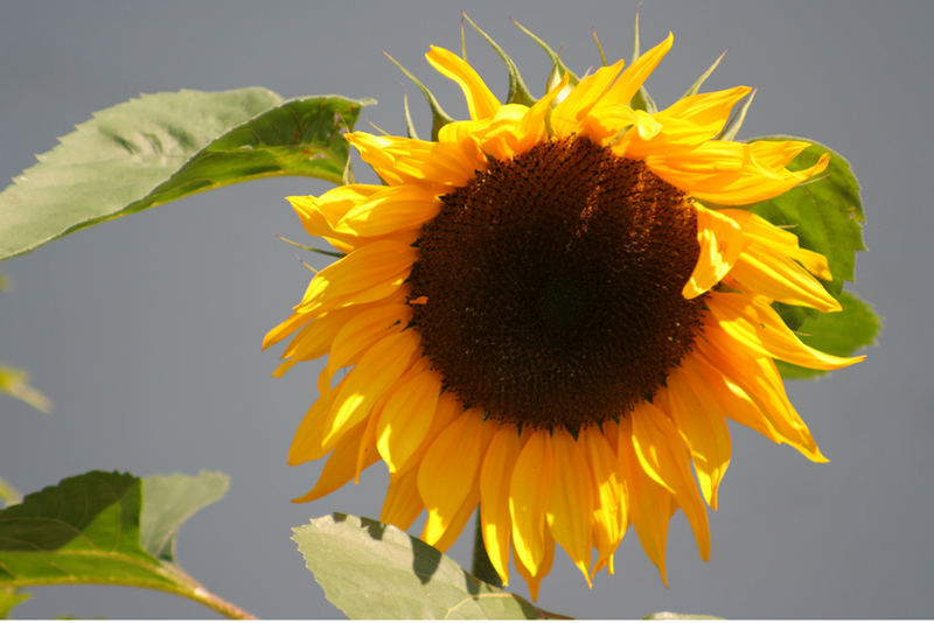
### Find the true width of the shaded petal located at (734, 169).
Roughly 0.9 inches.

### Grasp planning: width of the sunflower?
Roughly 10.1 inches.

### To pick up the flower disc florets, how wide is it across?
Roughly 5.1 inches.

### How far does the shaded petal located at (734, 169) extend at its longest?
Roughly 2.7 inches.

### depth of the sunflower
Roughly 23.6 inches.

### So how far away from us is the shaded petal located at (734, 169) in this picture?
Roughly 21.5 inches.

